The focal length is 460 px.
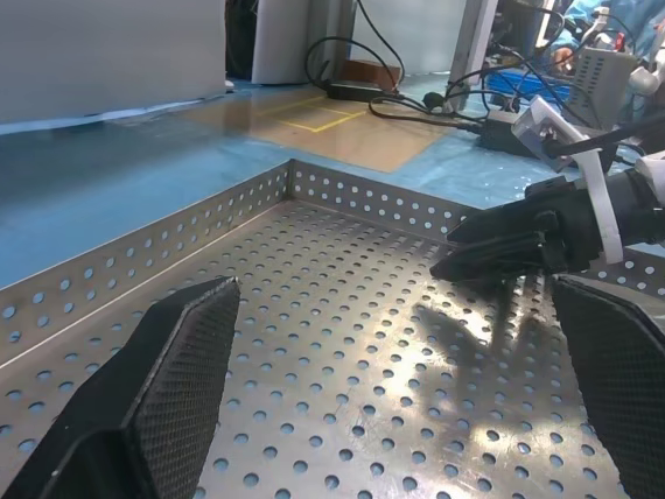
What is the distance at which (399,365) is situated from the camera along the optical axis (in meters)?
0.250

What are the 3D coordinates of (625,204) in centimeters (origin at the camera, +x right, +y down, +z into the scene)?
(18.7, -2.9, 28.4)

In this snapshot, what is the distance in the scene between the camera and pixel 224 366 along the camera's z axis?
3.63 inches

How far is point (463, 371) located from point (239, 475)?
0.130 metres

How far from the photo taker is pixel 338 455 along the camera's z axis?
19.5cm

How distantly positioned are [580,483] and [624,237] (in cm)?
17.1

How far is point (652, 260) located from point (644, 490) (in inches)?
13.33

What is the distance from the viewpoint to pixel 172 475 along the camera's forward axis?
2.64 inches

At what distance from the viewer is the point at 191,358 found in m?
0.076

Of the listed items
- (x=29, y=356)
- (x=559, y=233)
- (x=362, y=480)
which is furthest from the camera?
(x=559, y=233)

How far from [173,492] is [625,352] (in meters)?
0.075

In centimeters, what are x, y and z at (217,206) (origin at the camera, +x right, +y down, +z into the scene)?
(-8.9, -3.3, 35.6)

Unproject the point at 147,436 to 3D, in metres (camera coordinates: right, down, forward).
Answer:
(-0.025, 0.025, 0.061)

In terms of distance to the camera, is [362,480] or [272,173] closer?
[362,480]

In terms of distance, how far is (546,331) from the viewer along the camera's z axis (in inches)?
11.38

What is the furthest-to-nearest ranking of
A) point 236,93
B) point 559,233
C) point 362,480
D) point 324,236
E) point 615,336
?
point 236,93, point 324,236, point 559,233, point 362,480, point 615,336

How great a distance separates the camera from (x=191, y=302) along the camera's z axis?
0.269ft

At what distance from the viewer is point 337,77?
1.059 m

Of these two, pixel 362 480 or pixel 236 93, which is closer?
pixel 362 480

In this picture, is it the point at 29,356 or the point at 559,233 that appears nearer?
the point at 29,356

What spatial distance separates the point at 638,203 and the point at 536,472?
0.619ft

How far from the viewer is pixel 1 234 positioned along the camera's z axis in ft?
1.076

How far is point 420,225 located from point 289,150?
0.251 m
